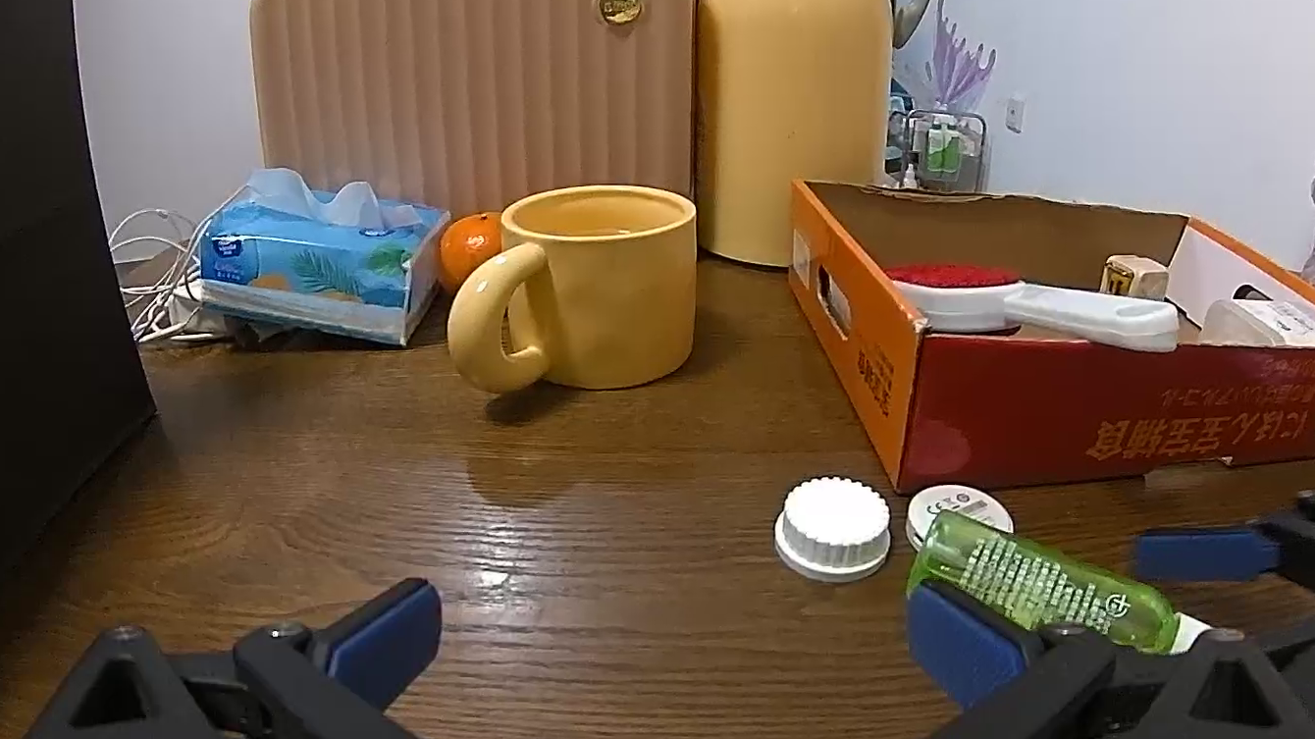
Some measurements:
Measured horizontally, which is nearer the right border of the photo: the yellow mug or the white ridged cap located at (x=829, y=531)?
=> the white ridged cap
With the photo rotated by one half turn, is the yellow mug to the left or right of the white ridged cap located at (x=829, y=531)?
=> right
